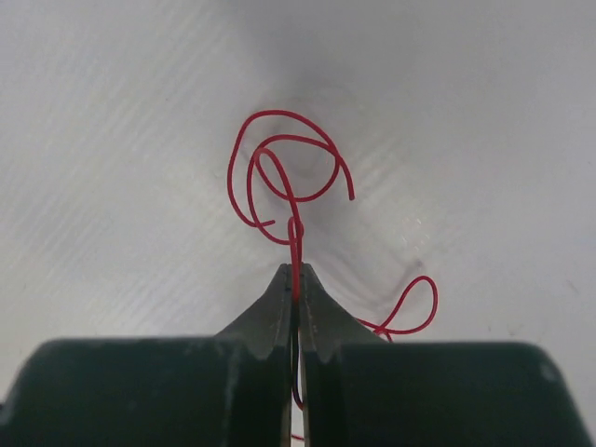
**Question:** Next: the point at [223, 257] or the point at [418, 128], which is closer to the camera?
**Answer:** The point at [418, 128].

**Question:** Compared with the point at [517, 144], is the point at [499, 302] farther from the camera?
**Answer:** Yes.

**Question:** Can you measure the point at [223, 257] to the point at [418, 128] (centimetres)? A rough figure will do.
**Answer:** About 10 cm.

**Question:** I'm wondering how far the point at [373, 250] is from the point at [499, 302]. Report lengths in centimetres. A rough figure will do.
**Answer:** About 7 cm.

